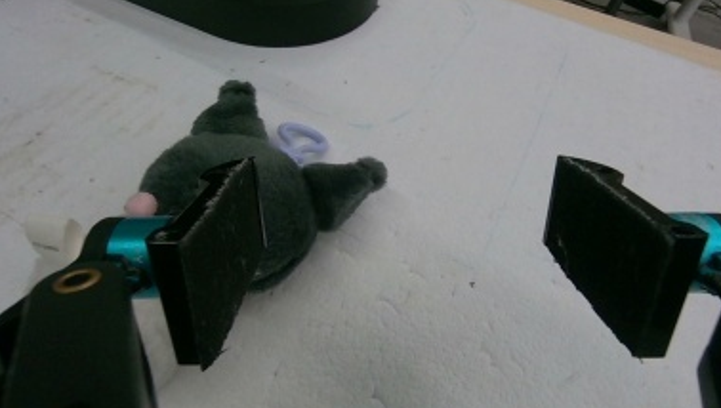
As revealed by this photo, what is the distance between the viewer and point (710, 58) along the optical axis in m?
0.310

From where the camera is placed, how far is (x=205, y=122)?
0.599 ft

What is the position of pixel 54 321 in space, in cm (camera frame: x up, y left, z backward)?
(-1.7, 4.3, -5.9)

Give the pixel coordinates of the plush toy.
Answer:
(287, 206)

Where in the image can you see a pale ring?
(302, 138)

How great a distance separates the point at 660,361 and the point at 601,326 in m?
0.025

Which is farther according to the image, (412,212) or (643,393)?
(412,212)

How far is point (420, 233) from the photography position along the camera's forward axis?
0.646ft

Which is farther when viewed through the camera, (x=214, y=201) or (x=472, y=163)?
(x=472, y=163)

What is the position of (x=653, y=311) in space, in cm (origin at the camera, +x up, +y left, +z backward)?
(-2.0, -5.4, -7.4)

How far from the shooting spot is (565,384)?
15.8cm

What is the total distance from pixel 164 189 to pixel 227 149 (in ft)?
0.085

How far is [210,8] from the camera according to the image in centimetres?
27.0

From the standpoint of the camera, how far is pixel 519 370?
6.31 inches

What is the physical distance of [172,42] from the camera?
27.9cm

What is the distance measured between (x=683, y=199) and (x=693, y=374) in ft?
0.327

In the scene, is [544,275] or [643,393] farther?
[544,275]

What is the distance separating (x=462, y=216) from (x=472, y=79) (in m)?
0.114

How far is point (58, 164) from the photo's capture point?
212mm
